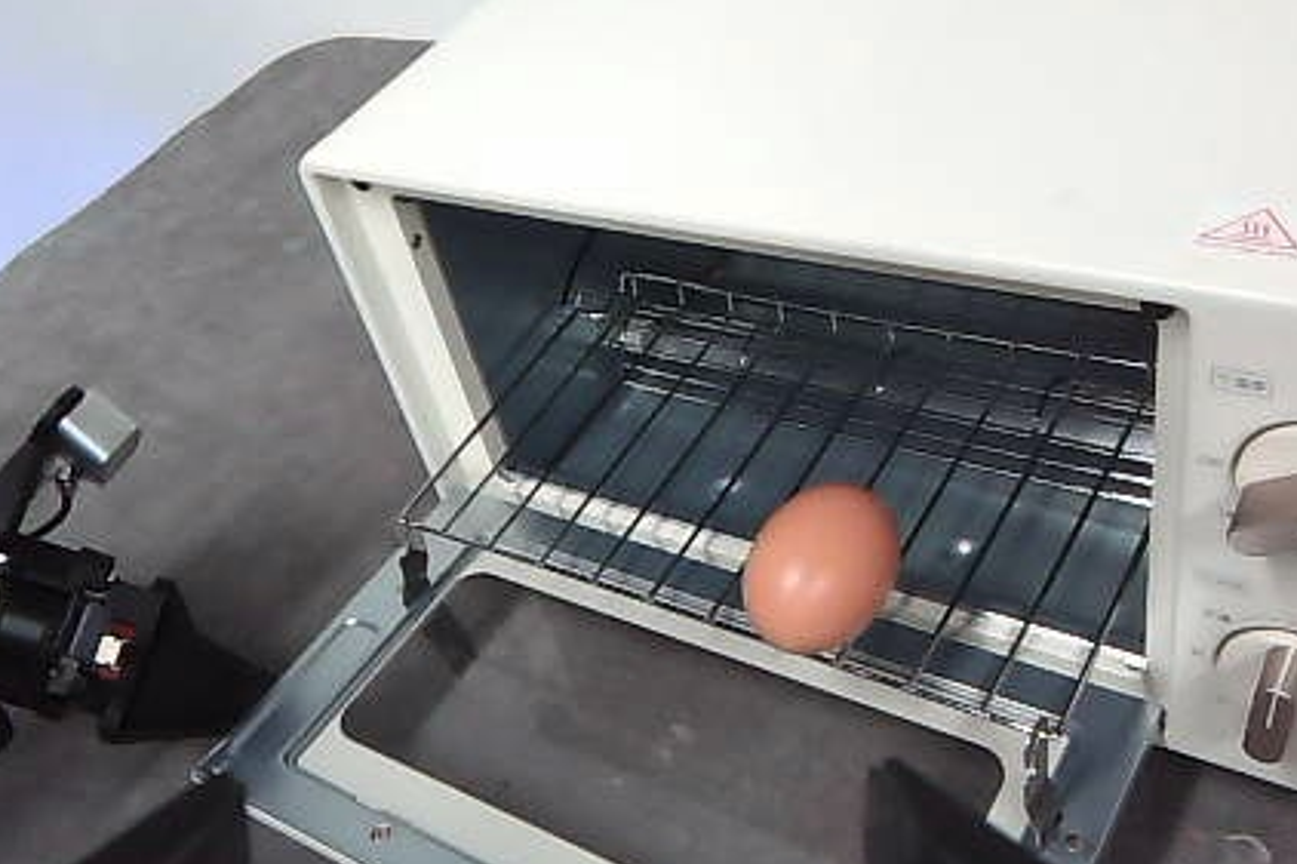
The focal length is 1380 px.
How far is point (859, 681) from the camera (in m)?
0.499
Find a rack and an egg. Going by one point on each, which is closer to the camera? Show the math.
Rack: pixel (668, 407), depth ≈ 61.2 cm
Egg: pixel (819, 576), depth ≈ 42.0 cm
Compare the depths: 42.0 < 61.2
Closer to the camera: egg
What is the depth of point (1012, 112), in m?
0.384
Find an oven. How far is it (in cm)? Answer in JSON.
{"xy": [1058, 222], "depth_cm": 34.5}
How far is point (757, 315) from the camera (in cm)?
59.8
